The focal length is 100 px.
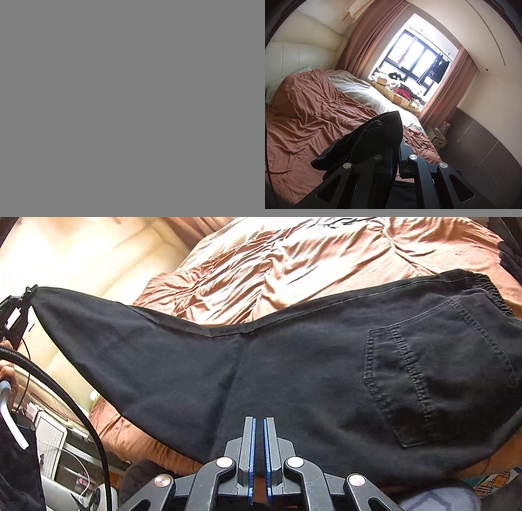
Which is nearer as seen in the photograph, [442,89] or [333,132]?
[333,132]

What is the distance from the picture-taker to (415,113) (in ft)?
6.169

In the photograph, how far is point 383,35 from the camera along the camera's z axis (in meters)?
1.235

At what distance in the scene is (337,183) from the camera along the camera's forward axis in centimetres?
4.9

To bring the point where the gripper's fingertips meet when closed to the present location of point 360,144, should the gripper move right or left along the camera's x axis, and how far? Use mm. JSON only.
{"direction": "left", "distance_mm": 36}

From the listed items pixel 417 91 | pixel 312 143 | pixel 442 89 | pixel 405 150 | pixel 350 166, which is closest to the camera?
pixel 350 166

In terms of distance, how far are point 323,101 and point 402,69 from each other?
2157 millimetres

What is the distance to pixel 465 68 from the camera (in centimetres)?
152.1

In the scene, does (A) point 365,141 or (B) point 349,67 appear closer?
(A) point 365,141

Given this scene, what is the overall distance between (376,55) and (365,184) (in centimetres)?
170.0

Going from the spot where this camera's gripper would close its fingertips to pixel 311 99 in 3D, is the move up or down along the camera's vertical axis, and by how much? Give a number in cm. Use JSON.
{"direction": "up", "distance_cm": 11.6}

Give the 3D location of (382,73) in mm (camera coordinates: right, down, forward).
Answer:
(-206, -696, 1722)

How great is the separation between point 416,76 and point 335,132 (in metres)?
2.397

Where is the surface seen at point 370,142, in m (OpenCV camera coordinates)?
(-0.025, 0.033, 0.102)

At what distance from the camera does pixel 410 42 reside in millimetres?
1652

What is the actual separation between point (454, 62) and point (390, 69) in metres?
1.519

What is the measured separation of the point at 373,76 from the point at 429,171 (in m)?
1.742

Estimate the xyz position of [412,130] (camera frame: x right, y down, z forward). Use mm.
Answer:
(226, 221, 1155)

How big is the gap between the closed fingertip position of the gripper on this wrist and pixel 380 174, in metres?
0.067

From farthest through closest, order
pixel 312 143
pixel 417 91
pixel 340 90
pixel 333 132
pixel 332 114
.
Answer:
pixel 417 91
pixel 340 90
pixel 332 114
pixel 333 132
pixel 312 143

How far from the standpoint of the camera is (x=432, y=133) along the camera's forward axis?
1730 mm

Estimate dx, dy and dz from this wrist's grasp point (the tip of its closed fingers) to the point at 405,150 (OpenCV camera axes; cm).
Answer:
(1.1, 0.3, -3.9)

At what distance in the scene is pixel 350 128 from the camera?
0.651m

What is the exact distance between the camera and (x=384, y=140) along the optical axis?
0.327 feet

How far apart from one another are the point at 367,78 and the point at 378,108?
726mm

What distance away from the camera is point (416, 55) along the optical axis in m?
2.206

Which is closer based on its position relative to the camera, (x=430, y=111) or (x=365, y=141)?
(x=365, y=141)
